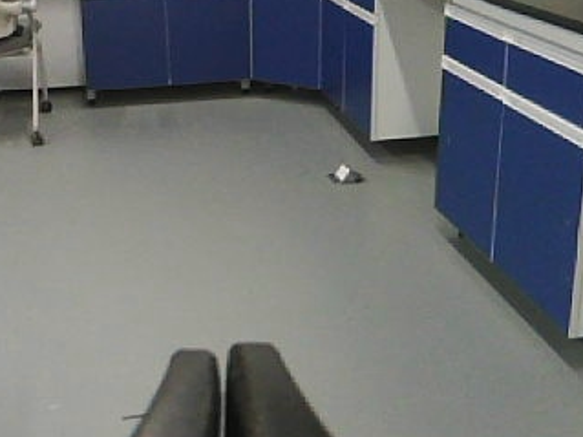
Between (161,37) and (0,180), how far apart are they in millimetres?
1198

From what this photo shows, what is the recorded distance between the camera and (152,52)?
13.349 ft

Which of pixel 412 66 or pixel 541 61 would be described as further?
pixel 412 66

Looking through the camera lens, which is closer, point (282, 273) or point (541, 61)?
point (541, 61)

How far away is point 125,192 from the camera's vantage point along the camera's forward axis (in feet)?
9.989

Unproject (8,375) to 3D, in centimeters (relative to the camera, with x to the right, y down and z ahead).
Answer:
(-63.2, 35.1, 199.0)

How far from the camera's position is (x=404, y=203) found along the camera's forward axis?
292.4 centimetres

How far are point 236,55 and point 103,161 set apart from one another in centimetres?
106.3

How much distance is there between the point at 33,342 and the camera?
2.119 m

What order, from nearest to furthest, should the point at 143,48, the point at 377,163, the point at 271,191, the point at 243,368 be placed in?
the point at 243,368 < the point at 271,191 < the point at 377,163 < the point at 143,48

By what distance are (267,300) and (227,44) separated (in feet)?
6.845

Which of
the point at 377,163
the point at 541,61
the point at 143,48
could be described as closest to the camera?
the point at 541,61

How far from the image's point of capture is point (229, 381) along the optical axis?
0.107 m

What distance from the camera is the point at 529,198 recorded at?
2.106 meters

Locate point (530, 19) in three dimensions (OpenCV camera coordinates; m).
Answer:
(0.510, -0.428, 1.966)

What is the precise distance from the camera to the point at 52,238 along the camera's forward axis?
2694 millimetres

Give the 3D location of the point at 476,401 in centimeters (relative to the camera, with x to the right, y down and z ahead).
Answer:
(37.6, 37.4, 190.9)

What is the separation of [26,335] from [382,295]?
0.896 m

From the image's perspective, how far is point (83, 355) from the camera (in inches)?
81.29

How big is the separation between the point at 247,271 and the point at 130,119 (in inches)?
64.50

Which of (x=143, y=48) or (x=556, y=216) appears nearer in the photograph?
(x=556, y=216)

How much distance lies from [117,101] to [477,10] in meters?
2.340

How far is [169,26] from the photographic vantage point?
4.036 metres
